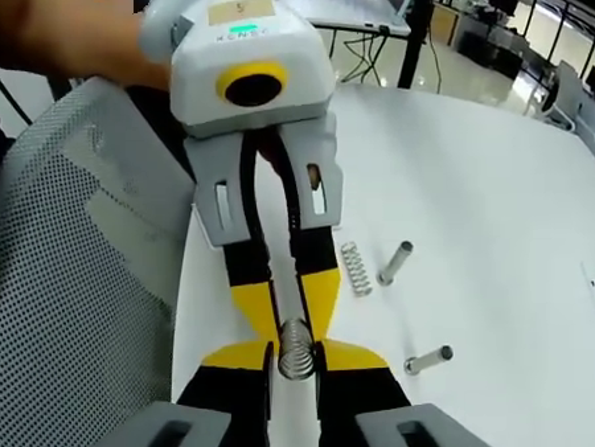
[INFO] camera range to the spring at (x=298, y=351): 120 millimetres
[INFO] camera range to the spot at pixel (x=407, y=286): 253 millimetres
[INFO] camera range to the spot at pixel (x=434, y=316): 233 millimetres
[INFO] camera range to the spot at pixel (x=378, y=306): 240 millimetres
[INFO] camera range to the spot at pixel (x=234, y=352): 97 millimetres
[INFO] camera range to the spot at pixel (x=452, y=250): 281 millimetres
